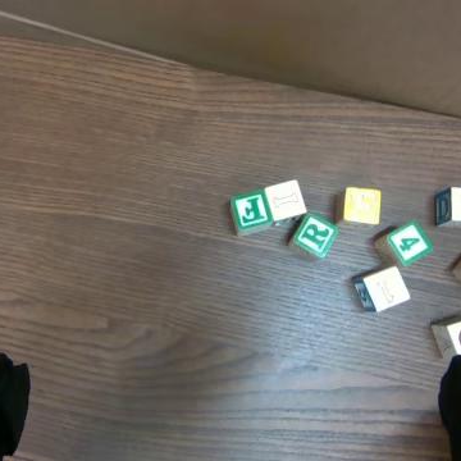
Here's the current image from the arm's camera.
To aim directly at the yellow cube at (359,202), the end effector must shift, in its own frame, down.
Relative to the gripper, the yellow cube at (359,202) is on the right.
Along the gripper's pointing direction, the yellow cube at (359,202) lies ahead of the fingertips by 260 millimetres.
